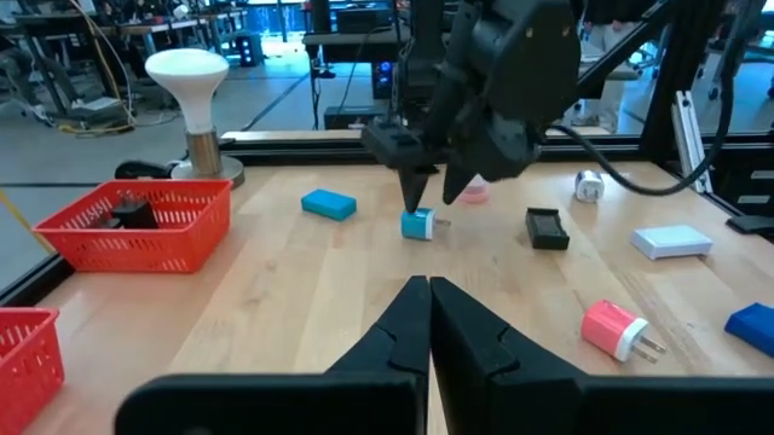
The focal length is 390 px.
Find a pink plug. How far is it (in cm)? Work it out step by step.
Pixel: (611, 326)
Endpoints: (611, 354), (635, 316)
Span in the image = sqrt((635 - 611)^2 + (354 - 316)^2) = 45 px
True span ≈ 3.2 cm
Depth = focal length * true span / span in the image = 390 * 3.2 / 45 = 27.7 cm
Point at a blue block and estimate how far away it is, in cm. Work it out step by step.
Pixel: (334, 206)
Endpoints: (302, 197), (354, 212)
Span in the image = sqrt((354 - 302)^2 + (212 - 197)^2) = 54 px
True span ≈ 6.9 cm
Depth = focal length * true span / span in the image = 390 * 6.9 / 54 = 49.8 cm
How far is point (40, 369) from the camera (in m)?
0.252
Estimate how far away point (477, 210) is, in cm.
47.9
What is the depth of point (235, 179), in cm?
54.7
